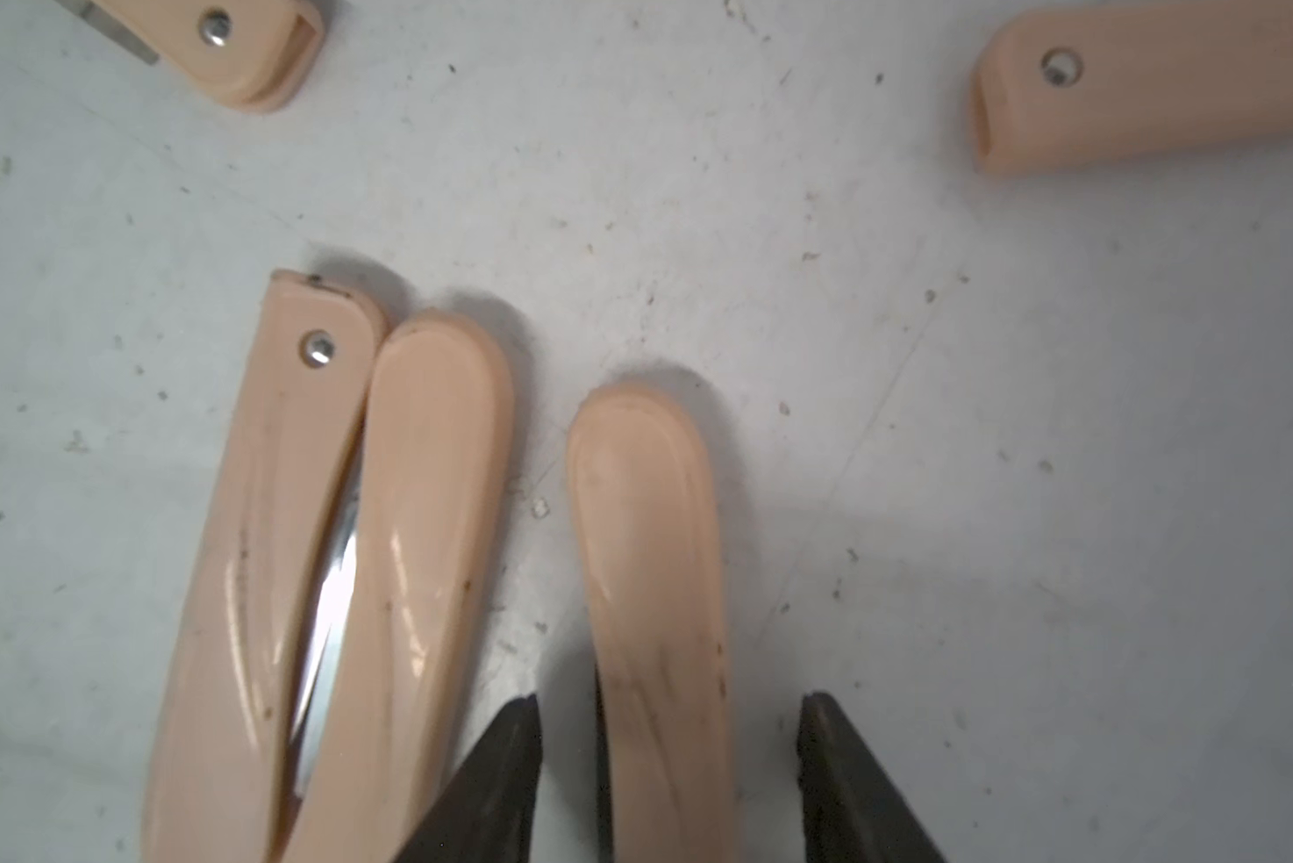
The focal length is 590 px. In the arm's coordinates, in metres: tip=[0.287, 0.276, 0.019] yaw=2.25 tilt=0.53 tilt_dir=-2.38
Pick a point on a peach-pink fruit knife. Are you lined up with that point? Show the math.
Peach-pink fruit knife: pixel (651, 557)
Where the gripper would land: (673, 727)
Offset right in the picture ≈ -0.004 m
Offset up in the picture ≈ 0.027 m
Picture right, in the arm's axes = (cos(yaw), sin(yaw)) = (cos(2.25), sin(2.25)) = (-0.628, 0.778)
Picture up, in the arm's axes = (-sin(yaw), cos(yaw)) = (-0.778, -0.628)
Move = offset right × picture right + offset up × picture up = -0.004 × (-0.628, 0.778) + 0.027 × (-0.778, -0.628) = (-0.018, -0.020) m
Target = tip + move = (0.287, 0.276) + (-0.018, -0.020) = (0.269, 0.256) m
Length of the move = √((-0.018)² + (-0.020)²) = 0.027 m
Lined up (within 0.02 m)? 0.027 ≥ 0.02, so no
